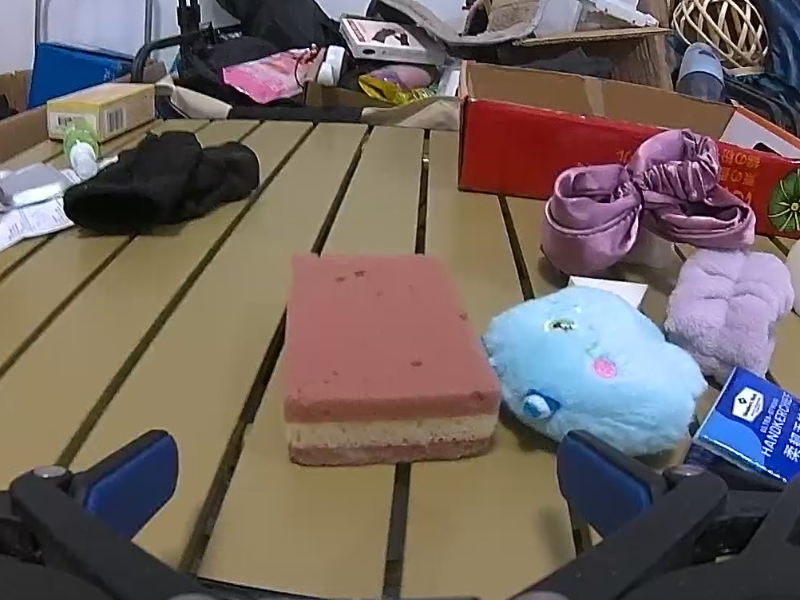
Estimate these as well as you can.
> I'm wondering whether the pink sponge at (389, 375) is less wide than 4 centimetres.
A) No
B) Yes
A) No
> Is the pink sponge at (389, 375) nearer to the camera than the black cloth at (172, 177), or the other way round?
A) the black cloth
B) the pink sponge
B) the pink sponge
> Can you tell how far the red cardboard box at (531, 123) is from the camera?
A) 105 centimetres
B) 42 centimetres
C) 66 centimetres
B) 42 centimetres
